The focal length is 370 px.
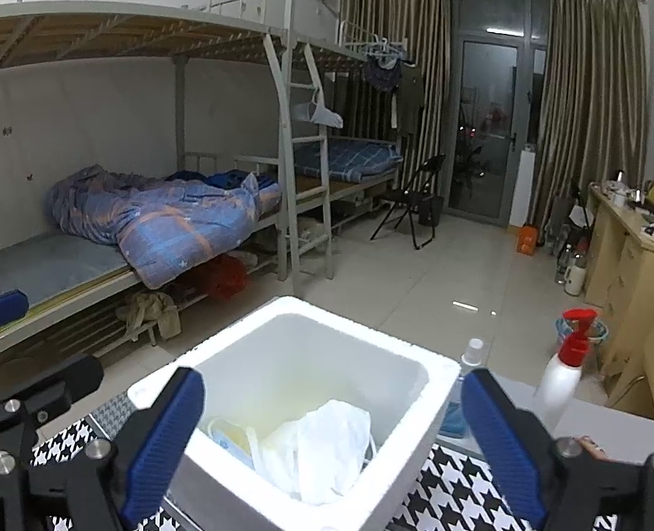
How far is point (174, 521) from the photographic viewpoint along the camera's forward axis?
26.6 centimetres

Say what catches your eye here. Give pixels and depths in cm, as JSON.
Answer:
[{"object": "foam box", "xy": [362, 519], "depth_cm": 14.9}, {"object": "white bag", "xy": [320, 443], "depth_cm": 27.2}]

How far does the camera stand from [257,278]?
7.677 feet

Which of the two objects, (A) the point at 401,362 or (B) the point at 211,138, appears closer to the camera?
(A) the point at 401,362

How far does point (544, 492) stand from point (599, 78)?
3.91 meters

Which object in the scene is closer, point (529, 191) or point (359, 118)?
point (529, 191)

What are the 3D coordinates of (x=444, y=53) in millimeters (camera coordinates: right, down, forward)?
(1175, -2146, 3165)

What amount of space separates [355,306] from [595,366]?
142.6 centimetres

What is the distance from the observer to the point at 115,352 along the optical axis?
1.55 meters

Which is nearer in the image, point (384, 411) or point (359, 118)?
point (384, 411)

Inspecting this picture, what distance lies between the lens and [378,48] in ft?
9.25

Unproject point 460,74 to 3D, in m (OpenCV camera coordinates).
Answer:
(1.376, -1.999, 3.310)

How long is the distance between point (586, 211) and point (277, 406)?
10.250ft

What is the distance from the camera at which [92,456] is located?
0.224ft

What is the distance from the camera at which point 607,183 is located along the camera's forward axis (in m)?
2.33

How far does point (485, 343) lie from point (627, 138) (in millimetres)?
2637

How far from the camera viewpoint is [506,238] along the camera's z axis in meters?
3.32

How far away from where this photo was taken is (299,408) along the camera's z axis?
366 mm
